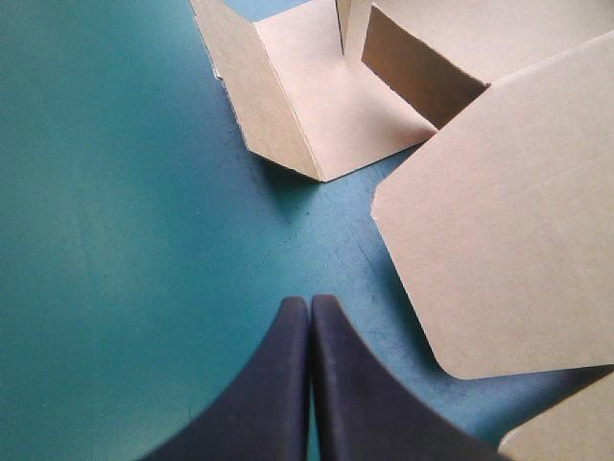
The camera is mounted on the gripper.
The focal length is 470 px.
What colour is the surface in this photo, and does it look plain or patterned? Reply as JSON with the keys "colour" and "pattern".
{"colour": "teal", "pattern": "plain"}
Next: the splayed panel at (317, 115) or the surface at (80, 42), which is closer to the camera?
splayed panel at (317, 115)
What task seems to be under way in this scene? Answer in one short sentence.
A gripper seems to be about to handle or fold a piece of cardboard.
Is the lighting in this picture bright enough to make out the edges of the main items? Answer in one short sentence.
Yes, the lighting is bright enough to see the edges clearly.
The surface at (68, 300) further away than the surface at (326, 404)?
yes
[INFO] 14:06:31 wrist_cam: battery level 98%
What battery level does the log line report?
98%
